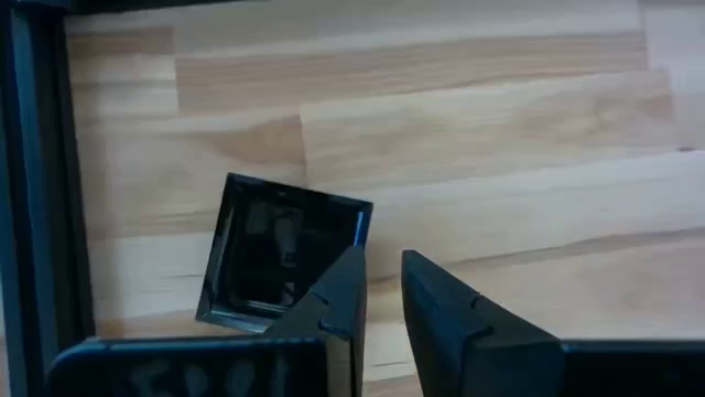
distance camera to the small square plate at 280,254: 0.16 m
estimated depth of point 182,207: 0.16 m
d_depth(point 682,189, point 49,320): 0.03 m
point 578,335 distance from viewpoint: 0.17 m
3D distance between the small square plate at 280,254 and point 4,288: 0.11 m
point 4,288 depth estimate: 0.14 m
